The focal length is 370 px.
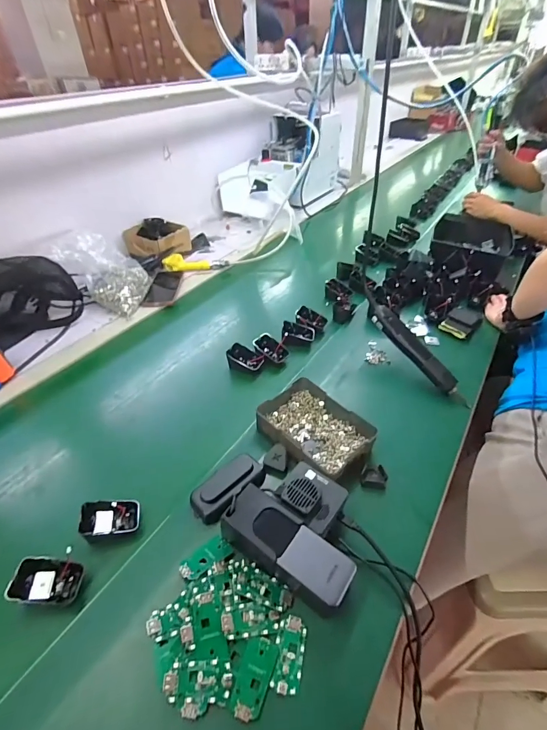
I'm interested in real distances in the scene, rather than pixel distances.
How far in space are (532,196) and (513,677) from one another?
1594 millimetres

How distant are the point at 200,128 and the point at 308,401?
4.141 ft

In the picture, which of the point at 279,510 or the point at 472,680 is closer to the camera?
the point at 279,510

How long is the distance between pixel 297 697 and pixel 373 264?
0.984 m

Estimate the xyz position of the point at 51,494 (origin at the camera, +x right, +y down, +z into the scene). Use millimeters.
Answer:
(-491, 288, 811)

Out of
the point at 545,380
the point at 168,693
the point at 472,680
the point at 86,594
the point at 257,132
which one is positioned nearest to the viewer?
the point at 168,693

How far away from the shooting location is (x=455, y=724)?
87.0 cm

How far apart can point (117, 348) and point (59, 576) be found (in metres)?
0.538

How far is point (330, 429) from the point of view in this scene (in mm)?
584

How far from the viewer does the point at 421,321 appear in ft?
2.786

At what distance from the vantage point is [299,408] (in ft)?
2.022

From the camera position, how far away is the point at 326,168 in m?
1.454

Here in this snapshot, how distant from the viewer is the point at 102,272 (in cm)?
90.3

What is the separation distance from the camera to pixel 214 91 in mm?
991

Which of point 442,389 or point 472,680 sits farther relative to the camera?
point 472,680

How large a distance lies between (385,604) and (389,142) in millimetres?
2769

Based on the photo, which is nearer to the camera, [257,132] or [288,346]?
[288,346]

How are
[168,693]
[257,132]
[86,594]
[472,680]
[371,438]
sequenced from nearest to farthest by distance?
[168,693], [86,594], [371,438], [472,680], [257,132]

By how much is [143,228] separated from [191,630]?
1024mm

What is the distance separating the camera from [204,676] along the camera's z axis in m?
0.356

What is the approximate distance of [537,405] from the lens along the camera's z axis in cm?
62.6

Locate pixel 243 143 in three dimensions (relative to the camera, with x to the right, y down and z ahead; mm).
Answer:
(-120, -883, 1462)

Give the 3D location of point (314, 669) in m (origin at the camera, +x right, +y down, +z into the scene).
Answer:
(0.041, 0.307, 0.370)
